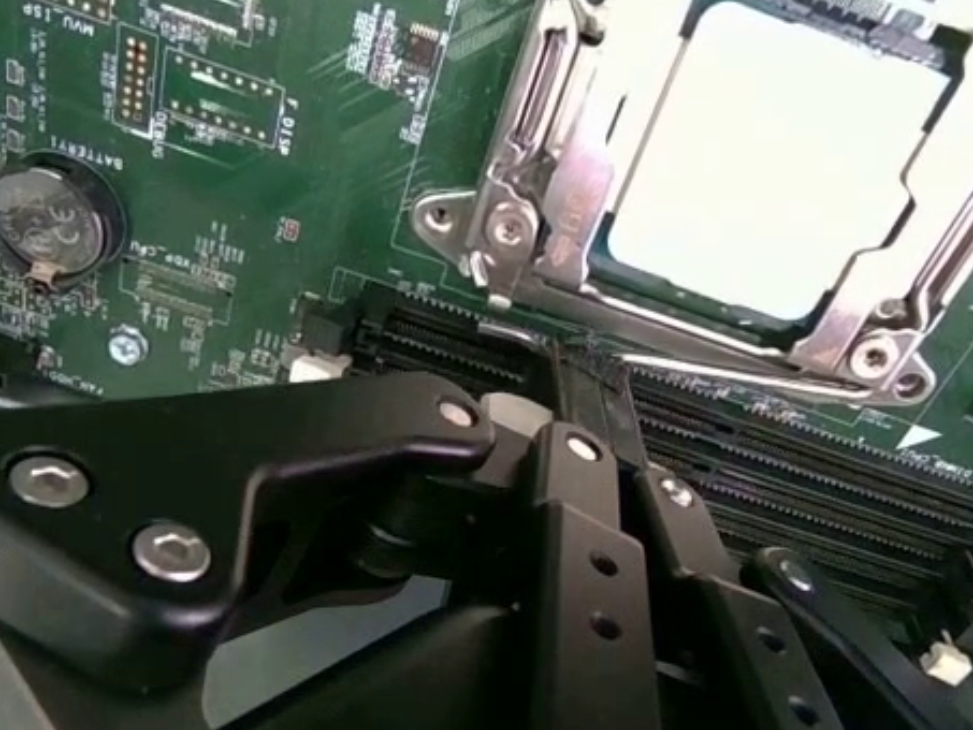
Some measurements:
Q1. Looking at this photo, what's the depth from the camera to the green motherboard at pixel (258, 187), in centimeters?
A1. 15.1 centimeters

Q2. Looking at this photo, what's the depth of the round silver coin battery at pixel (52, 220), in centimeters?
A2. 15.0 centimeters

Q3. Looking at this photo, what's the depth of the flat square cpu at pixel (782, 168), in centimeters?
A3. 13.4 centimeters

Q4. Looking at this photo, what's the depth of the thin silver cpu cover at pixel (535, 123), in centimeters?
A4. 13.4 centimeters

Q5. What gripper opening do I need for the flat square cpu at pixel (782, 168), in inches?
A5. 1.7 inches

